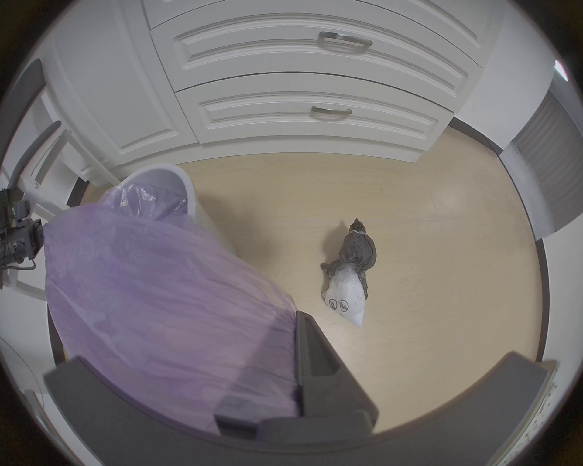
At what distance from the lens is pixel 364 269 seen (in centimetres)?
29.4

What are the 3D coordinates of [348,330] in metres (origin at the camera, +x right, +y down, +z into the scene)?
(0.133, 0.226, 0.317)

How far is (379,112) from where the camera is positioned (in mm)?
333

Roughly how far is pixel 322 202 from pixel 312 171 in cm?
11.5

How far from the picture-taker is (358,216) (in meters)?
0.42

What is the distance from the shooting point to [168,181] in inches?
8.04

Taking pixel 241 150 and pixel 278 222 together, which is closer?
pixel 278 222

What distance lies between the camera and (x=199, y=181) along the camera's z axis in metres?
0.46

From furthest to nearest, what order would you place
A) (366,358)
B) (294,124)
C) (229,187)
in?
(229,187), (294,124), (366,358)

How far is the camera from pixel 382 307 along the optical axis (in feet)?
1.10

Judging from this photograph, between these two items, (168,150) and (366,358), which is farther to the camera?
(168,150)

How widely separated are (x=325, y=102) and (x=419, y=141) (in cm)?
36.2

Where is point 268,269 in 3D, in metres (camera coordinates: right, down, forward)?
(-0.055, 0.087, 0.368)

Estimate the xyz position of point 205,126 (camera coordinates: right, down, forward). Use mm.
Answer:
(-249, -308, 369)

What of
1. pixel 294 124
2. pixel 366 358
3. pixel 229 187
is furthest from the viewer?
pixel 229 187

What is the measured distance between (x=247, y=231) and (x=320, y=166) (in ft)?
1.00

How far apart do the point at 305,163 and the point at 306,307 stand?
0.42m

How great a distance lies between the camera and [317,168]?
0.48 metres

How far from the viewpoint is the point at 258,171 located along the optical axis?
18.68 inches

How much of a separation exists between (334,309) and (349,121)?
486 millimetres

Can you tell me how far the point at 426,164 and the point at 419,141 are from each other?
20.1 cm

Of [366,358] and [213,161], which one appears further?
[213,161]

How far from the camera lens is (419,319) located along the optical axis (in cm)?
31.9
